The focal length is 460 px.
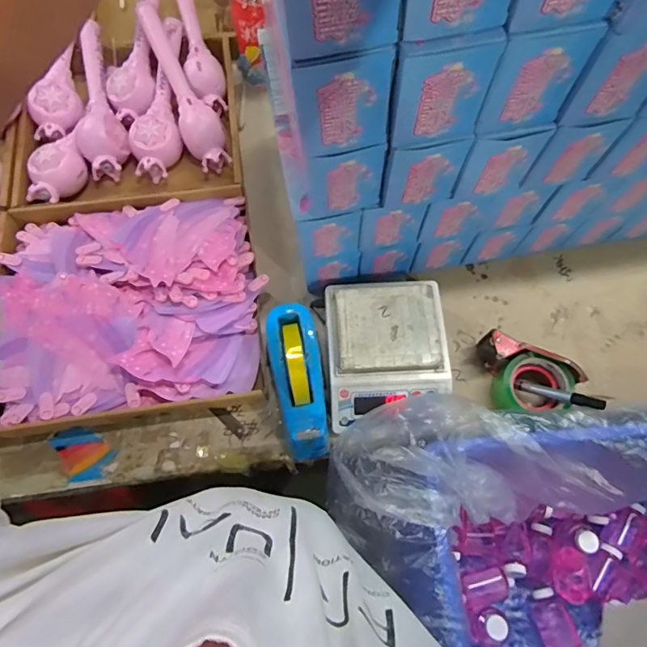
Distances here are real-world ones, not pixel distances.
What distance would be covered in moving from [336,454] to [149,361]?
0.943 ft

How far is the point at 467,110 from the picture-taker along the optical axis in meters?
0.447

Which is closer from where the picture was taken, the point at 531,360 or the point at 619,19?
the point at 619,19

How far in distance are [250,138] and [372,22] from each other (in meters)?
0.581

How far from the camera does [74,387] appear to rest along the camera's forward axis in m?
0.648

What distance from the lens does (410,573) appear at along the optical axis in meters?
0.552

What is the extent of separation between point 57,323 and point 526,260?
0.750m

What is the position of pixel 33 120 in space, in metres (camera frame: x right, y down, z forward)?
(-0.508, -0.356, 0.808)

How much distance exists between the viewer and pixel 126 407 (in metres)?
0.657

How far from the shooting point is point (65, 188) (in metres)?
0.785

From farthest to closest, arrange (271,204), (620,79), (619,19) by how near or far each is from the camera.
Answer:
(271,204) > (620,79) > (619,19)

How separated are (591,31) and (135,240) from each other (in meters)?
0.621

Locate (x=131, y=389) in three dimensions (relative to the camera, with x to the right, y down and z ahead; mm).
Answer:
(-270, 93, 648)

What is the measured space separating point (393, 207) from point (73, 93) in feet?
2.107

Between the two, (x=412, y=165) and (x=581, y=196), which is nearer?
(x=412, y=165)

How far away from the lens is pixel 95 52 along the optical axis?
838mm

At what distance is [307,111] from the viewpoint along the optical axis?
1.363 ft

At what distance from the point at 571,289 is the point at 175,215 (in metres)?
0.673

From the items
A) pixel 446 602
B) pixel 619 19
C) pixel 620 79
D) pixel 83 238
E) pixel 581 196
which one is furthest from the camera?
pixel 83 238

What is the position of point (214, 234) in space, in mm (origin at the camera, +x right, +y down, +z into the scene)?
(-172, -140, 731)

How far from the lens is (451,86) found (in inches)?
16.24

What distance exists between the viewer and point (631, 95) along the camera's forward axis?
0.461m

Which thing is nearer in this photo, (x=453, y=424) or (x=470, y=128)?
(x=470, y=128)
